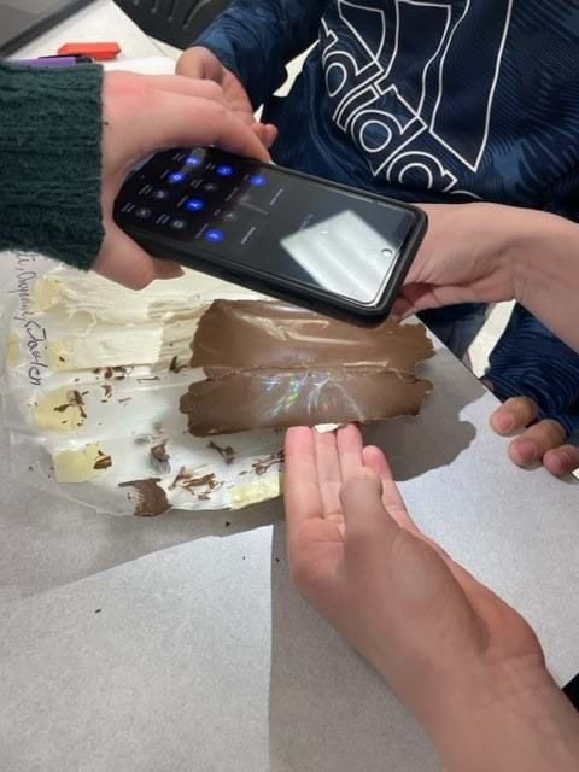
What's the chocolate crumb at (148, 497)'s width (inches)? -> About 0.9 inches
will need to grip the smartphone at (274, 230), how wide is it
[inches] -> About 2.6 inches
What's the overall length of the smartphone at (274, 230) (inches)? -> About 6.1 inches
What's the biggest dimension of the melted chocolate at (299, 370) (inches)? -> About 5.2 inches
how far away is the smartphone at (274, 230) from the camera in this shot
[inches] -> About 20.4 inches
